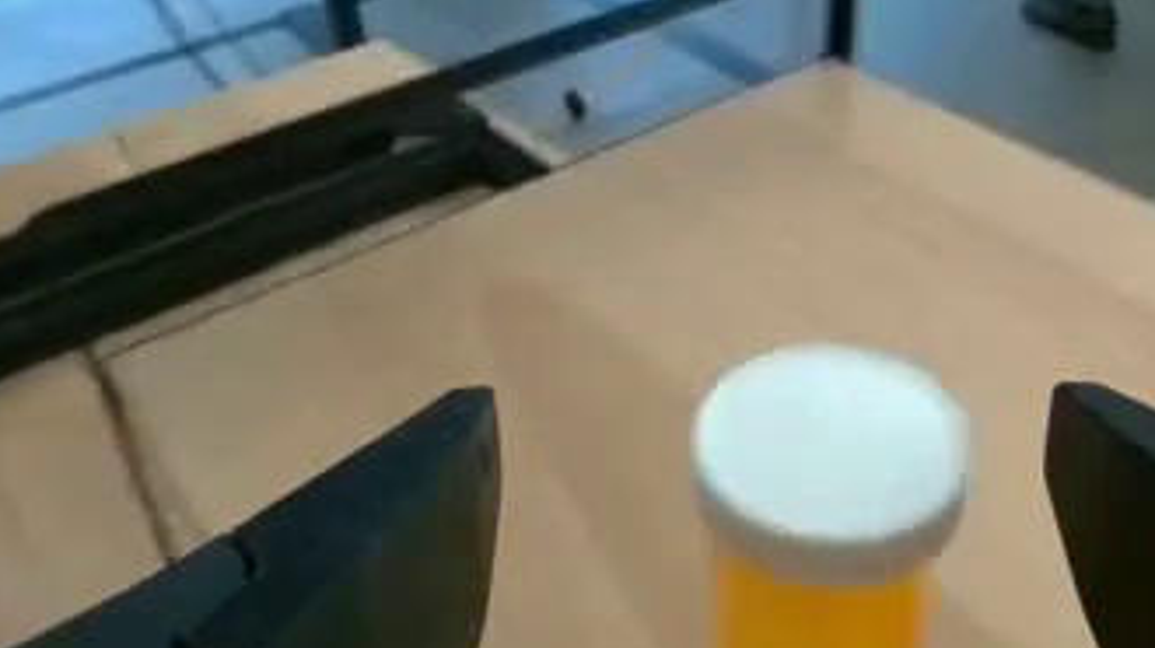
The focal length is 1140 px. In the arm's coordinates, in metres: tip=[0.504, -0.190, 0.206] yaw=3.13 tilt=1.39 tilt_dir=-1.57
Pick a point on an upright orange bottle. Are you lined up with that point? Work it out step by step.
Upright orange bottle: pixel (820, 597)
Spot straight below the gripper: (793, 440)
Error right in the image ≈ 0.002 m
Error up in the image ≈ -0.009 m
Image right, in the arm's axes = (cos(yaw), sin(yaw)) = (cos(3.13), sin(3.13)) = (-1.000, 0.012)
Image up, in the arm's axes = (-sin(yaw), cos(yaw)) = (-0.012, -1.000)
Move = error right × image right + error up × image up = 0.002 × (-1.000, 0.012) + (-0.009) × (-0.012, -1.000) = (-0.002, 0.009) m
Goal = tip + move = (0.504, -0.190) + (-0.002, 0.009) = (0.502, -0.181) m
Distance to move = √((-0.002)² + 0.009²) = 0.009 m
Lined up (within 0.02 m)? 0.009 < 0.02, so yes
